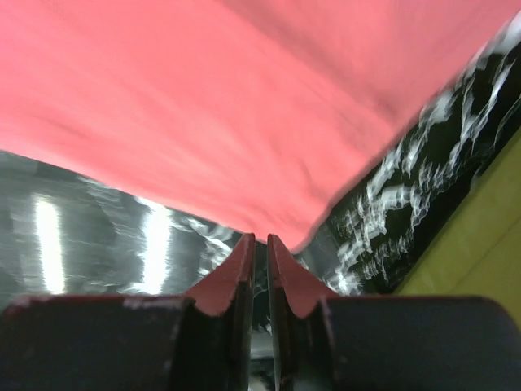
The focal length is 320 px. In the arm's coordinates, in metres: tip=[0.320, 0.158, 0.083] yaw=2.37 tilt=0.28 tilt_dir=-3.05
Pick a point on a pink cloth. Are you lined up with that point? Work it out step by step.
Pink cloth: at (238, 113)
Going straight down, the gripper lands at: (238, 155)
Error right in the image ≈ 0.001 m
Error up in the image ≈ 0.029 m
Image right, in the arm's axes = (cos(yaw), sin(yaw)) = (cos(2.37), sin(2.37)) = (-0.717, 0.697)
Image up, in the arm's axes = (-sin(yaw), cos(yaw)) = (-0.697, -0.717)
Move = error right × image right + error up × image up = 0.001 × (-0.717, 0.697) + 0.029 × (-0.697, -0.717) = (-0.021, -0.020) m
Goal = tip + move = (0.320, 0.158) + (-0.021, -0.020) = (0.299, 0.138) m
Distance to move = √((-0.021)² + (-0.020)²) = 0.029 m
Lined up (within 0.02 m)? 0.029 ≥ 0.02, so no
